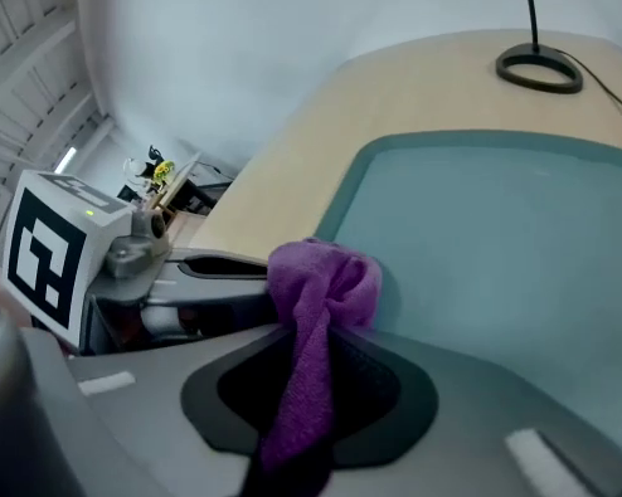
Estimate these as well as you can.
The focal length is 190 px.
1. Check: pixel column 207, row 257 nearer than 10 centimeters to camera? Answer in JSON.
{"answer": false}
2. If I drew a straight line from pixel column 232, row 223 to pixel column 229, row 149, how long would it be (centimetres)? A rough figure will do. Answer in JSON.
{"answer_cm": 156}
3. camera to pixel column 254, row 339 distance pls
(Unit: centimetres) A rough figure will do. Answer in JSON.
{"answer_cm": 9}
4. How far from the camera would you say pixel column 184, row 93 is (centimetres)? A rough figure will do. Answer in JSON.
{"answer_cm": 103}
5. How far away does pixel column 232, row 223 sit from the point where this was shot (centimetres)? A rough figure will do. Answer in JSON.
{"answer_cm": 29}
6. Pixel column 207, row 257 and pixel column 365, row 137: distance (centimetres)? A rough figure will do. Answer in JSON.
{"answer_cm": 23}
